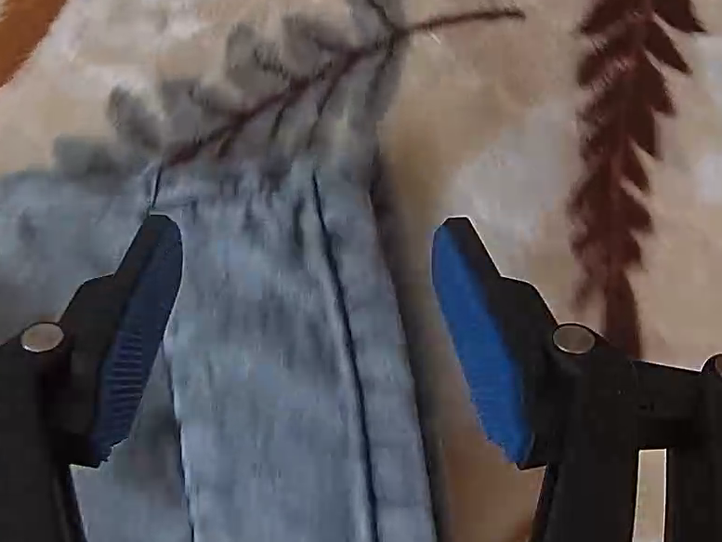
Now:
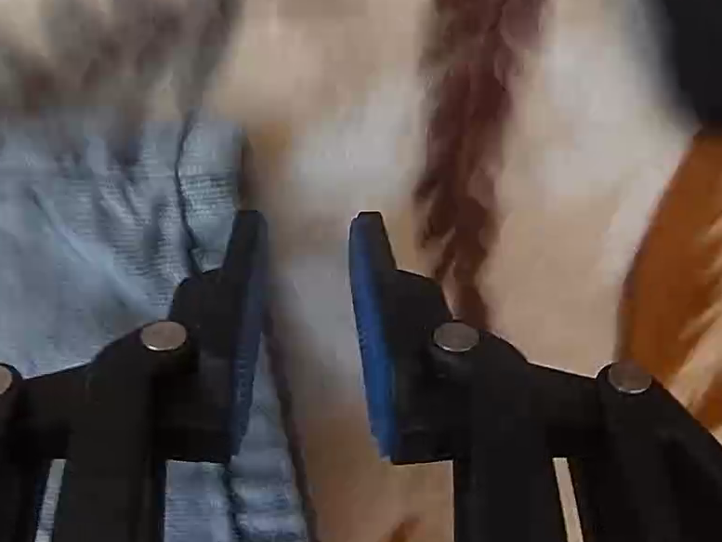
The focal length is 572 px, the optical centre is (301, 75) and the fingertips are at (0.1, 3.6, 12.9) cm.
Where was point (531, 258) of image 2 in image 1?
[680, 263]
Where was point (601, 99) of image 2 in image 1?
out of view
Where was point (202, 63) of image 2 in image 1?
[376, 94]
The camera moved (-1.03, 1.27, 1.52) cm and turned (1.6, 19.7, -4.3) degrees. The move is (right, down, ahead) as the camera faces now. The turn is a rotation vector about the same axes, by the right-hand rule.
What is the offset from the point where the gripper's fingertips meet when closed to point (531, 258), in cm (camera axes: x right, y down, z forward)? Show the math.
Same point in image 1: (680, 263)
Lens distortion: too large to triangulate
Depth by eye ≈ 14.9 cm
Right of the camera ≈ 6.6 cm
Down from the camera ≈ 5.3 cm
Offset = (right, down, depth) − fingertips = (6.6, 5.3, 14.9) − (0.1, 3.6, 12.9) = (6.5, 1.7, 2.0) cm
Would the fingertips close on that exact spot? no
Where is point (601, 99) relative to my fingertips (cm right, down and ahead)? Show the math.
Same point in image 1: out of view, so can't triangulate
Depth by eye ≈ 17.6 cm
Right of the camera ≈ 10.3 cm
Down from the camera ≈ 0.8 cm
Offset = (right, down, depth) − fingertips = (10.3, 0.8, 17.6) − (0.1, 3.6, 12.9) = (10.2, -2.8, 4.7) cm
Would the fingertips close on that exact spot? no
